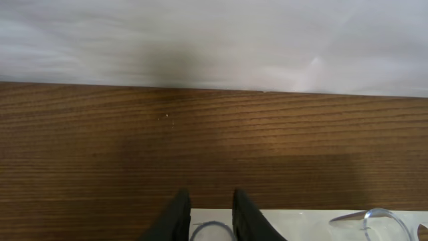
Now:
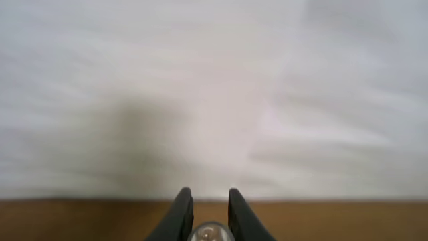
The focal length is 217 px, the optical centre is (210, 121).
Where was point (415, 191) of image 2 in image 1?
out of view
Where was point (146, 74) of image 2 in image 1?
out of view
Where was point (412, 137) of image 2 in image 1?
out of view
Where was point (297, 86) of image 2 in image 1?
out of view
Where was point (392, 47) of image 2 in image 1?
out of view
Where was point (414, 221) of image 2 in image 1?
out of view
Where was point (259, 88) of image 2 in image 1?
out of view
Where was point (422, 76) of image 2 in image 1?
out of view
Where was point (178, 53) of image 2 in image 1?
out of view
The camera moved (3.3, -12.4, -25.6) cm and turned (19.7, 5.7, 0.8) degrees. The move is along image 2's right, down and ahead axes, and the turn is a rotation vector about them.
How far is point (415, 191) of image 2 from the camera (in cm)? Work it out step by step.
Match in image 1: out of view, so can't triangulate
Depth ≈ 59.1 cm
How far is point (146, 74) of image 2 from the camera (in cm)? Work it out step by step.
Match in image 1: out of view, so can't triangulate
Depth ≈ 29.6 cm
